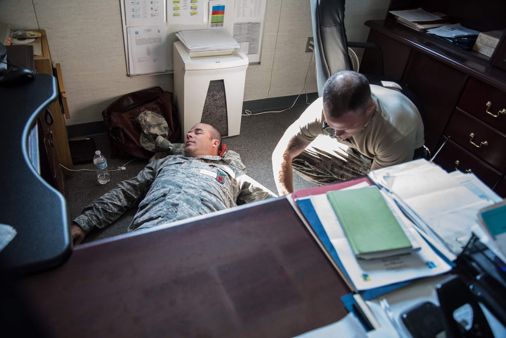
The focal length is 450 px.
check: width of the blue folder @ (333,253) < 500 mm?
(A) No
(B) Yes
=> (B) Yes
how long is the white paper document @ (379,265) actually, not in the image
(A) 108 mm
(B) 506 mm
(C) 181 mm
(D) 302 mm
=> (D) 302 mm
How long is the blue folder @ (333,253) from one end to the other?
(A) 289 mm
(B) 145 mm
=> (A) 289 mm
How much distance lies between the blue folder @ (333,253) and the white paper document @ (379,265), point to point?
(A) 177 mm
(B) 94 mm
=> (B) 94 mm
